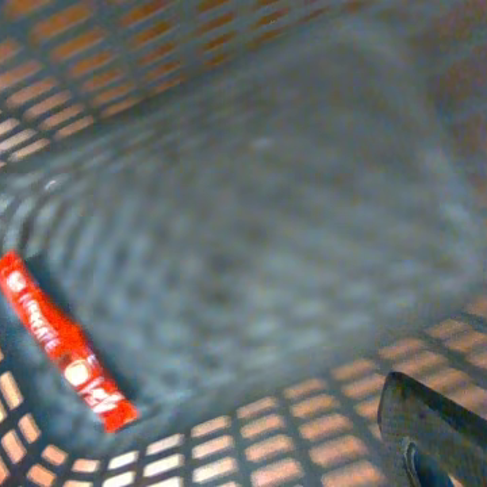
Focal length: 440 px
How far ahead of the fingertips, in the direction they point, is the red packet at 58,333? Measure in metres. The red packet at 58,333 is 0.196 m ahead.
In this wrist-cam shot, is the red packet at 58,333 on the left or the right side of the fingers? I'm going with left.
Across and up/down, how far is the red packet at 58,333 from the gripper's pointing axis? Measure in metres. Go 0.092 m left and 0.133 m down.
